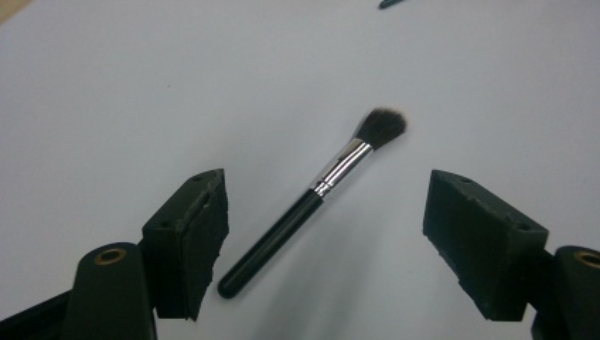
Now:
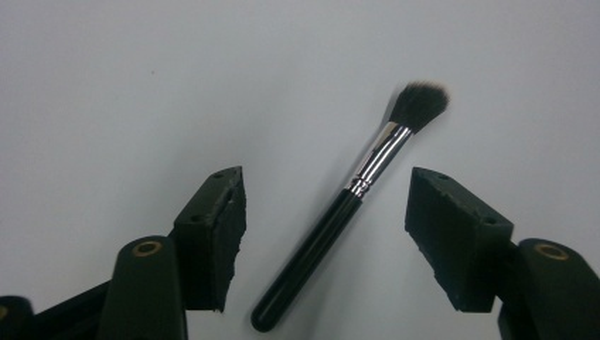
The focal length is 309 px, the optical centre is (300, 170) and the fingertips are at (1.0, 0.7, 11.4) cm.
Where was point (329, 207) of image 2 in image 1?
[295, 202]
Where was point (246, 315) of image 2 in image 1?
[215, 286]
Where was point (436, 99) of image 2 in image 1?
[395, 122]
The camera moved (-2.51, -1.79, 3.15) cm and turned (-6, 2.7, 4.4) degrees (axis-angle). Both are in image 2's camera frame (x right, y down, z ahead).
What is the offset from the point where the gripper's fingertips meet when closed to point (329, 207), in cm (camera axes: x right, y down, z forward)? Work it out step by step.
Same point in image 1: (295, 202)
Lens distortion: small
Corrected for the turn = (295, 202) rotated by (6, -2.7, -4.4) degrees = (282, 170)
Shift in x = 282 − 329 = -47 px
Pixels from centre = 282 − 300 = -18 px
Depth = (focal length × move right − pixels from centre × move ahead) ÷ shift = (309 × (-2.51) − (-18) × 3.15) ÷ (-47) = (-775.59 − (-56.7)) ÷ (-47) = -718.89 ÷ (-47) = 15.3 cm
Right of the camera = (x − centre x) × depth ÷ focal length = (329 − 300) × 15.3 ÷ 309 = 1.4 cm
Down from the camera = (y − centre y) × depth ÷ focal length = (207 − 170) × 15.3 ÷ 309 = 1.8 cm
Offset = (right, down, depth) − fingertips = (1.4, 1.8, 15.3) − (1.0, 0.7, 11.4) = (0.4, 1.1, 3.9) cm
If I closed now, would that point be between the fingertips? no
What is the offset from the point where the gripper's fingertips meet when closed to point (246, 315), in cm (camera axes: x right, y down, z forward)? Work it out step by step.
Same point in image 1: (215, 286)
Lens distortion: small
Corrected for the turn = (215, 286) rotated by (6, -2.7, -4.4) degrees = (210, 258)
Shift in y = 258 − 315 = -57 px
Pixels from centre = 258 − 170 = 88 px
Depth = (focal length × move down − pixels from centre × move ahead) ÷ shift = (309 × (-1.79) − 88 × 3.15) ÷ (-57) = (-553.11 − 277.2) ÷ (-57) = -830.31 ÷ (-57) = 14.6 cm
Right of the camera = (x − centre x) × depth ÷ focal length = (246 − 300) × 14.6 ÷ 309 = -2.6 cm
Down from the camera = (y − centre y) × depth ÷ focal length = (315 − 170) × 14.6 ÷ 309 = 6.9 cm
Offset = (right, down, depth) − fingertips = (-2.6, 6.9, 14.6) − (1.0, 0.7, 11.4) = (-3.6, 6.2, 3.2) cm
If I closed now, would that point be between the fingertips? no
